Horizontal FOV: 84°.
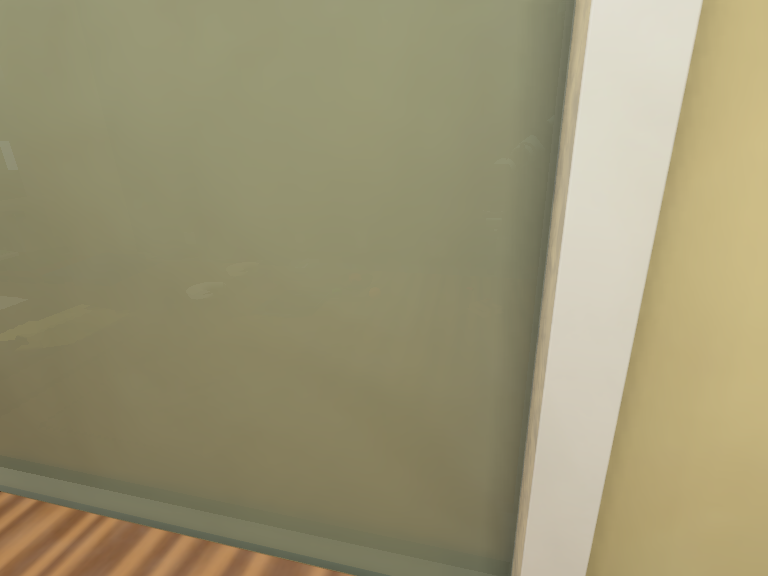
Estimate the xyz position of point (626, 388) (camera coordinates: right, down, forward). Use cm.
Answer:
(24.0, 9.9, 42.0)

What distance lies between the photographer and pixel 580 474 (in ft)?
1.232

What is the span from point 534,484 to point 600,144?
29.7 cm

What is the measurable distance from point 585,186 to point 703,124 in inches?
5.02

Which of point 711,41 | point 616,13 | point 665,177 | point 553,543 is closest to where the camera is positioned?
point 616,13

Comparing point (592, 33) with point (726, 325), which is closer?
point (592, 33)

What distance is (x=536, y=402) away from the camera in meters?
0.396

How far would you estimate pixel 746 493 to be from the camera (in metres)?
0.428

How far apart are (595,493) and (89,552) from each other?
2.167 ft

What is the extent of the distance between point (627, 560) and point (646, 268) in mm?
396

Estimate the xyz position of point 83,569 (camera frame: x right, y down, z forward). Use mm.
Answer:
(-402, 376, 568)

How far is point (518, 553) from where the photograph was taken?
0.470 metres

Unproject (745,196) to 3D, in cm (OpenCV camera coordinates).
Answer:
(28.8, -7.3, 33.8)

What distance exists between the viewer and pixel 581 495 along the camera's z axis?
1.257 feet

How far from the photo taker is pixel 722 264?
1.180 ft

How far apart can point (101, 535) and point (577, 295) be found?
2.363 feet

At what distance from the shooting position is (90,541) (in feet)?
1.989

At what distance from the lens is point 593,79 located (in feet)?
0.882

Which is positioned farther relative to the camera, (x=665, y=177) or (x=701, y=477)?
(x=701, y=477)

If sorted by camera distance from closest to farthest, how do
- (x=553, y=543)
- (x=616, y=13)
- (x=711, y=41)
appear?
(x=616, y=13), (x=711, y=41), (x=553, y=543)

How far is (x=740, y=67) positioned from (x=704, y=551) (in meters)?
0.483

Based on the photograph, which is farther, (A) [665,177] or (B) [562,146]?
(B) [562,146]

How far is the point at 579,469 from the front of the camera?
1.226 feet
